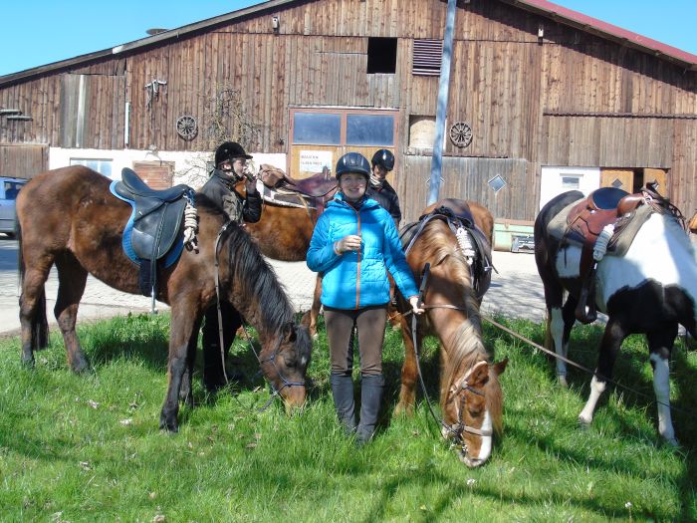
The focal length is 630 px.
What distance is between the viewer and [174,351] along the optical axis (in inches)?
180

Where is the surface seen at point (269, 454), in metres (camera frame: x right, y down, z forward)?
(-0.49, 1.20, 3.91)

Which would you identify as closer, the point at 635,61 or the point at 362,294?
the point at 362,294

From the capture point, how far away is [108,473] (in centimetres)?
359

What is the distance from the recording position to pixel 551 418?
4812mm

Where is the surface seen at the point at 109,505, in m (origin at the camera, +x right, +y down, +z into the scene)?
(-1.24, 1.26, 3.25)

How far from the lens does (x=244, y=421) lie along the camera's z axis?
4.51 m

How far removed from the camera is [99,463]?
12.3 ft

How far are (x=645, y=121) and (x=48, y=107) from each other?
1978 centimetres

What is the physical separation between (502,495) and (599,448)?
3.70 feet

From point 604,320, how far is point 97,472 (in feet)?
24.3

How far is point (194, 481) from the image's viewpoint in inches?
139

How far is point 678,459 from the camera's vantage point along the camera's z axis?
4051mm

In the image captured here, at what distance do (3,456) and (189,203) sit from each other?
2.13m

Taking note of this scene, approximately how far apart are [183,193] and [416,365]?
2.26 metres

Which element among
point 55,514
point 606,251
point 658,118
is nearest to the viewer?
point 55,514

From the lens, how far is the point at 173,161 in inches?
833

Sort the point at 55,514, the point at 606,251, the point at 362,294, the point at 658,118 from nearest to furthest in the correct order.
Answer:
the point at 55,514 < the point at 362,294 < the point at 606,251 < the point at 658,118

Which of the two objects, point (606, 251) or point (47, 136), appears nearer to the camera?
point (606, 251)

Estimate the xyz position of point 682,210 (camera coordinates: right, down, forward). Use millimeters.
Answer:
(10890, -1655, 20500)

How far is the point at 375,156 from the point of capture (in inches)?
261

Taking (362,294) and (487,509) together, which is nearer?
(487,509)

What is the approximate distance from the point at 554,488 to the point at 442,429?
73cm
